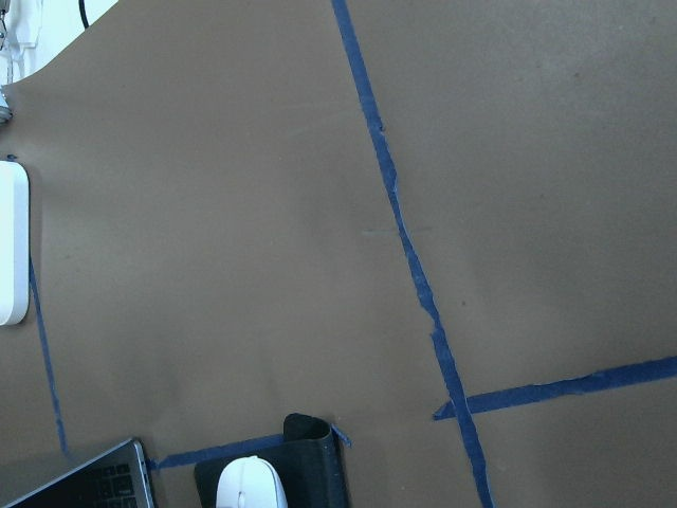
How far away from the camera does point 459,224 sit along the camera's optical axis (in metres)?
0.291

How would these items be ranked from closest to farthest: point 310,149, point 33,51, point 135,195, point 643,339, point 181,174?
point 643,339 → point 310,149 → point 181,174 → point 135,195 → point 33,51

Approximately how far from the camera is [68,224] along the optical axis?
18.61 inches

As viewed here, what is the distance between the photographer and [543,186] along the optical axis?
0.270 m

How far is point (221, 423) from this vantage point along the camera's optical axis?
378 millimetres

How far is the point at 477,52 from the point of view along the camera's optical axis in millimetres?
288

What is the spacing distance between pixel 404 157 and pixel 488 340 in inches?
4.82

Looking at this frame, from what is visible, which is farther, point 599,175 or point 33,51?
point 33,51

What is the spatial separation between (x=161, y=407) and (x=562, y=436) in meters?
0.308

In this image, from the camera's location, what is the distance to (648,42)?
0.247m

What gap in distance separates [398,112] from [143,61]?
0.818 ft

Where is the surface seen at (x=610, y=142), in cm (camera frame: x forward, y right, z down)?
(25.4, 14.1, -5.7)

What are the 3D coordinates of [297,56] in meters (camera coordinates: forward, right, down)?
(0.348, -0.030, -0.139)

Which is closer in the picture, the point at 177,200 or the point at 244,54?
the point at 244,54

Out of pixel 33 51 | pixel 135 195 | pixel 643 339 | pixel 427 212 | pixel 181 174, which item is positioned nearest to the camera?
pixel 643 339

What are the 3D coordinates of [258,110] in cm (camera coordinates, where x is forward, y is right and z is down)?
(36.4, -6.0, -10.6)

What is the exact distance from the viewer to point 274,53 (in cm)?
35.8

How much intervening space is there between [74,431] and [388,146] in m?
0.400

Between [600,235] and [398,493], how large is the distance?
0.196 meters

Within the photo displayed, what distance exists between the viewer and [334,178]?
0.333m

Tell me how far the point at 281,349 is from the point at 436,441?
0.123m

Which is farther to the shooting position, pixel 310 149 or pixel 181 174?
pixel 181 174

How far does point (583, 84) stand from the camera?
26.1 cm
